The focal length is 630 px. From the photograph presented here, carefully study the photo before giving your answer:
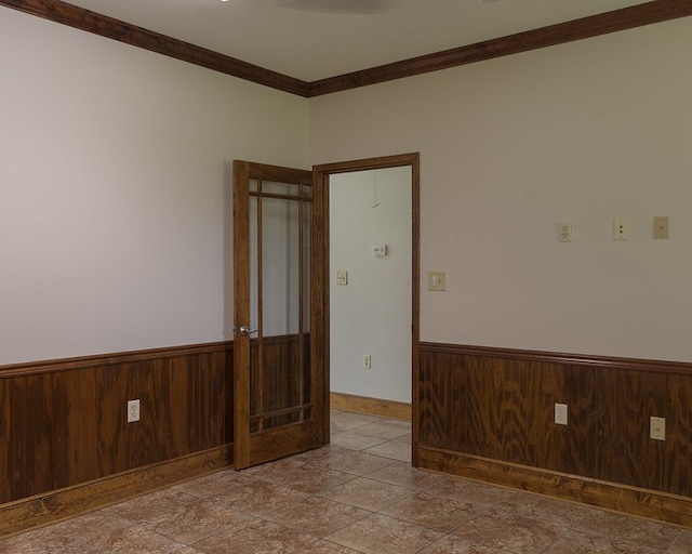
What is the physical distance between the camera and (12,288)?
3066 millimetres

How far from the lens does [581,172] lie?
11.5ft

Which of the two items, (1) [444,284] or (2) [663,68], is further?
(1) [444,284]

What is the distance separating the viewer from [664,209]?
324 cm

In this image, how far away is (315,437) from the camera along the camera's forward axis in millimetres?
4625

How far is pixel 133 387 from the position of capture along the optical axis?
361cm

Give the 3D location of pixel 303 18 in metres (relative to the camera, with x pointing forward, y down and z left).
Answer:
(3.45, -1.41, 0.23)

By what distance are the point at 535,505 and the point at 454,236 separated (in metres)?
1.64

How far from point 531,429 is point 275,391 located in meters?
1.74

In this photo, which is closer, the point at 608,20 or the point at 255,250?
the point at 608,20

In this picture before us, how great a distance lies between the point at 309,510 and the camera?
11.1 ft

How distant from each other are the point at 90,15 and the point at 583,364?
3.27 metres

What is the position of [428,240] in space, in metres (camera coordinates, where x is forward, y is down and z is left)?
(4.10, -0.24, -0.54)

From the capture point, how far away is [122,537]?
9.96 ft

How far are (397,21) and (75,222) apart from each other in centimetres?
206

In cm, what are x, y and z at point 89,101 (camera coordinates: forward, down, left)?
(339, -95, 138)

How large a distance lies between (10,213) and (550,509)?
317 cm

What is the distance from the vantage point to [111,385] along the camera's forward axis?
3496 millimetres

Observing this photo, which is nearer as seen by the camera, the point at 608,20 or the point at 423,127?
the point at 608,20

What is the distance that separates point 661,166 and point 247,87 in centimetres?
263

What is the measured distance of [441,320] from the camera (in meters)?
4.04
